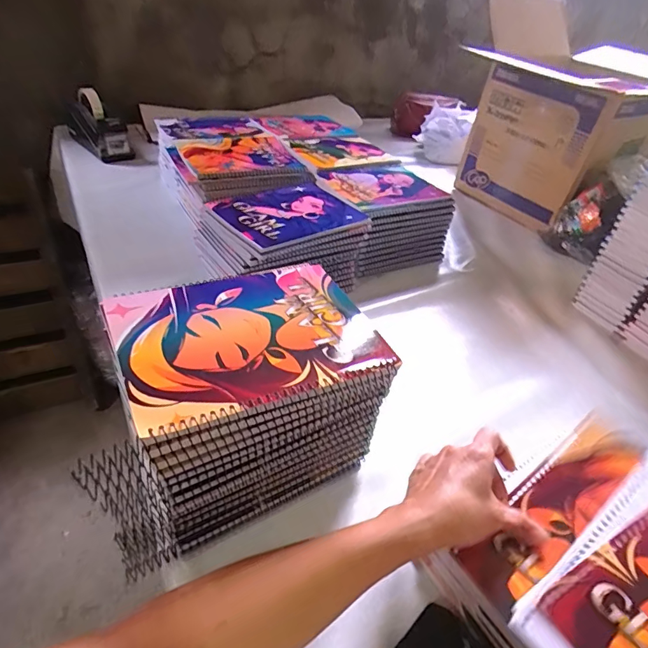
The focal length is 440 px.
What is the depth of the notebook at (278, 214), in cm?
64.8
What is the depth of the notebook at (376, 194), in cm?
77.3
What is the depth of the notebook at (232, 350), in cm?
35.2
